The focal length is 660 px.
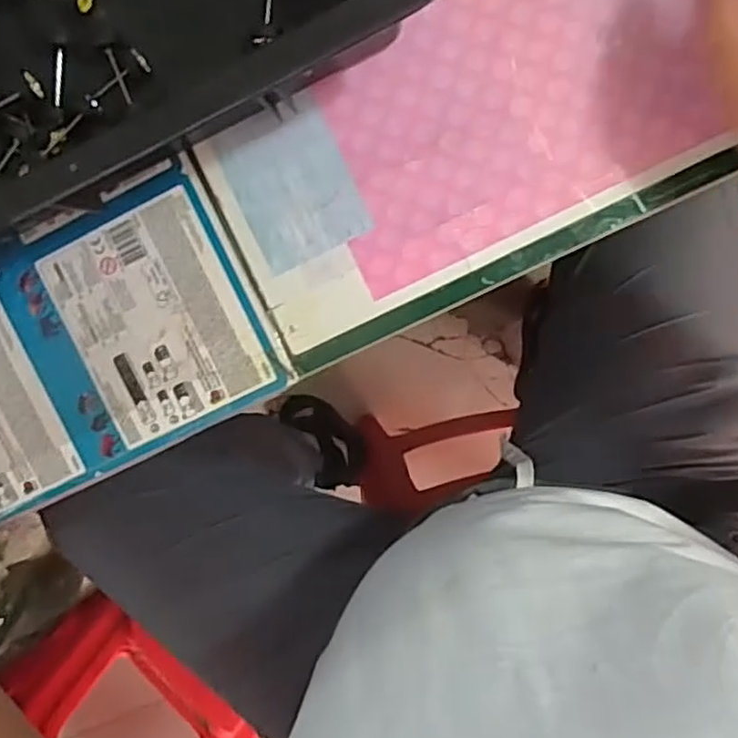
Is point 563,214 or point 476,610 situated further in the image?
point 563,214

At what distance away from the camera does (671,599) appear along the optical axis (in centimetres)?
29.4

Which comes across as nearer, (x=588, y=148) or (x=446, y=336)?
(x=588, y=148)

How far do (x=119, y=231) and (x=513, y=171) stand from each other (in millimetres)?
244

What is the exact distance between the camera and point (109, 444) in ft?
1.41

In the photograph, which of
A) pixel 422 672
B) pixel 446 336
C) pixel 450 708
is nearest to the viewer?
pixel 450 708

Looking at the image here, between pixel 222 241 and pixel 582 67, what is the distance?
0.23 m

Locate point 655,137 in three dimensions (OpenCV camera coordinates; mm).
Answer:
(163, -132, 378)

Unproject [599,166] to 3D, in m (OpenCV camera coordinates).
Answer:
(0.133, -0.118, 0.384)

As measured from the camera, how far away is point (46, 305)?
42.3cm

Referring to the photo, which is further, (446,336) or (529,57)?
(446,336)

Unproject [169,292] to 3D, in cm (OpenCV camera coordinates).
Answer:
(-12.5, -4.9, 41.5)

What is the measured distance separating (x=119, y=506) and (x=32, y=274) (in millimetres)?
246

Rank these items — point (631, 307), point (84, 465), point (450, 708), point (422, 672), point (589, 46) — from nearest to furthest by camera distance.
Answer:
point (450, 708) → point (422, 672) → point (589, 46) → point (84, 465) → point (631, 307)

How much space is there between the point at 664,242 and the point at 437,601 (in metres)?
0.33

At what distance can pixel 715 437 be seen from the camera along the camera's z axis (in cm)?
48.9

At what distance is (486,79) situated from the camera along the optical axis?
383 mm

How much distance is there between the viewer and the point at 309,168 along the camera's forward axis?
15.66 inches

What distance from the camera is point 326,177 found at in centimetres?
39.7

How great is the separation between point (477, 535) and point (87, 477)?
0.830 feet

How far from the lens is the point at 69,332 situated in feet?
1.38

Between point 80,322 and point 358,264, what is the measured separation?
182mm

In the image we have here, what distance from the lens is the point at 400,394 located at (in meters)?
1.15
